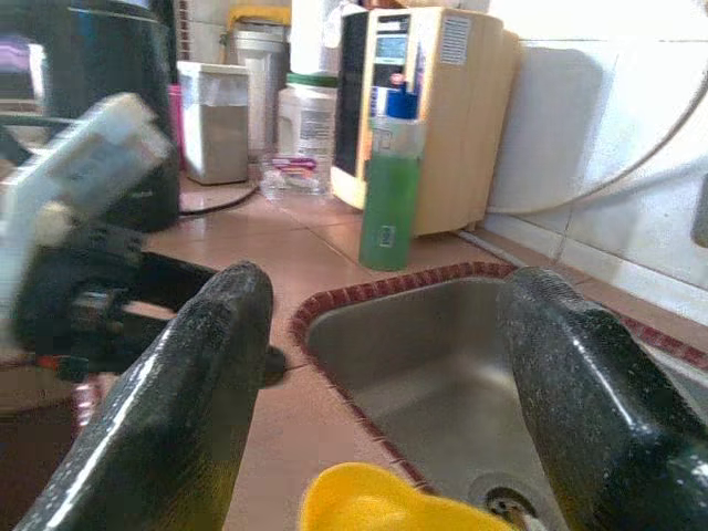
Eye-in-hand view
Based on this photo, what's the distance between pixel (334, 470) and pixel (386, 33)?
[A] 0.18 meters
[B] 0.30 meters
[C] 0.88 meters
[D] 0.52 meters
[D] 0.52 meters
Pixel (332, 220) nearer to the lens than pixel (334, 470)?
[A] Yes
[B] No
[B] No
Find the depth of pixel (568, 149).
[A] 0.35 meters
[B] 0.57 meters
[B] 0.57 meters
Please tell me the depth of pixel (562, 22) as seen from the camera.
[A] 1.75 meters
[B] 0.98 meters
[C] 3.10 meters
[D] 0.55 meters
[D] 0.55 meters
